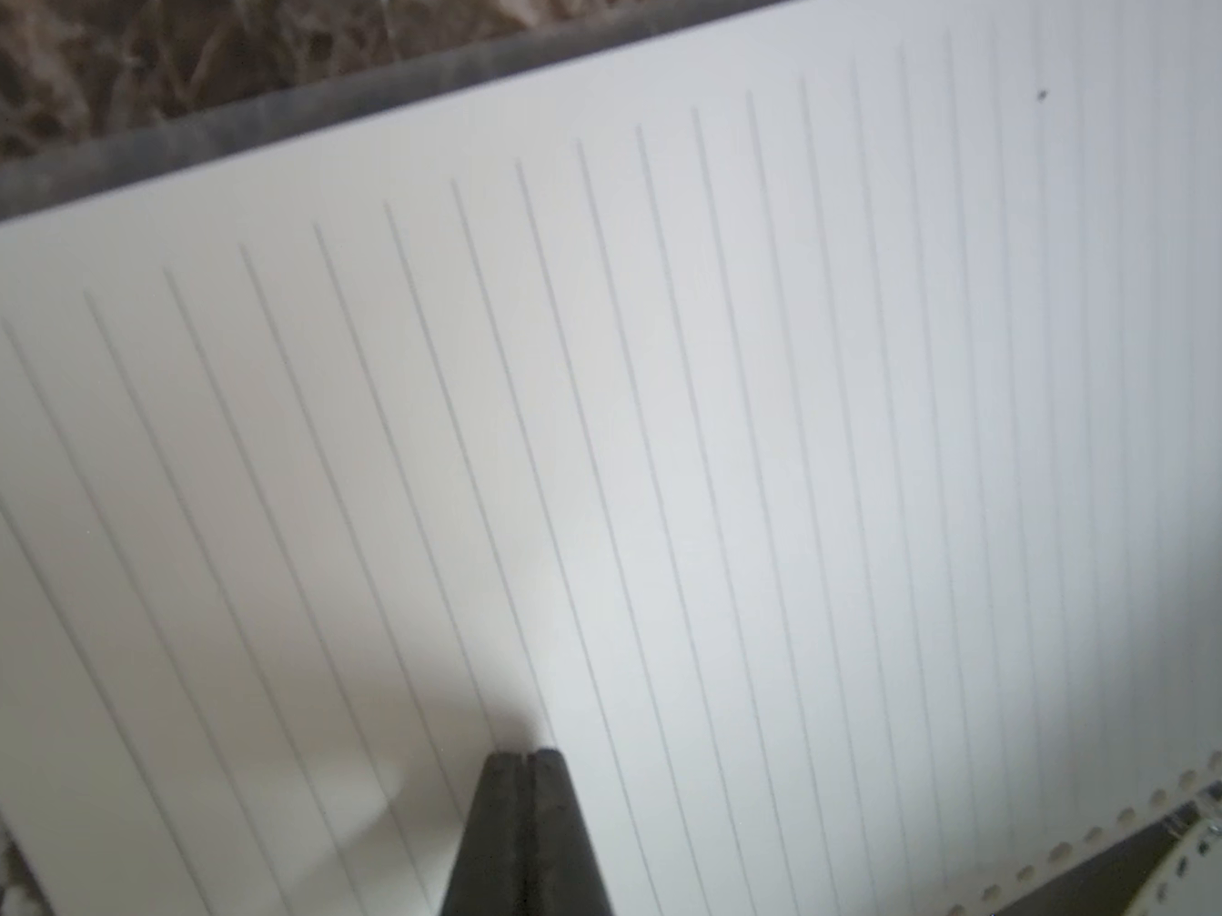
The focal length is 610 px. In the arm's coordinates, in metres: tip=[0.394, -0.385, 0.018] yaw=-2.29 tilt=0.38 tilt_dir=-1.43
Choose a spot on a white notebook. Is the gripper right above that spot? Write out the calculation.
White notebook: pixel (730, 407)
Where the gripper would land: (514, 766)
Gap right in the picture ≈ 0.033 m
Gap up in the picture ≈ 0.054 m
Picture right, in the arm's axes = (cos(yaw), sin(yaw)) = (cos(-2.29), sin(-2.29)) = (-0.659, -0.752)
Picture up, in the arm's axes = (-sin(yaw), cos(yaw)) = (0.752, -0.659)
Move = gap right × picture right + gap up × picture up = 0.033 × (-0.659, -0.752) + 0.054 × (0.752, -0.659) = (0.019, -0.060) m
Target = tip + move = (0.394, -0.385) + (0.019, -0.060) = (0.413, -0.445) m
Distance to move = √(0.019² + (-0.060)²) = 0.063 m
Lined up (within 0.02 m)? 0.063 ≥ 0.02, so no
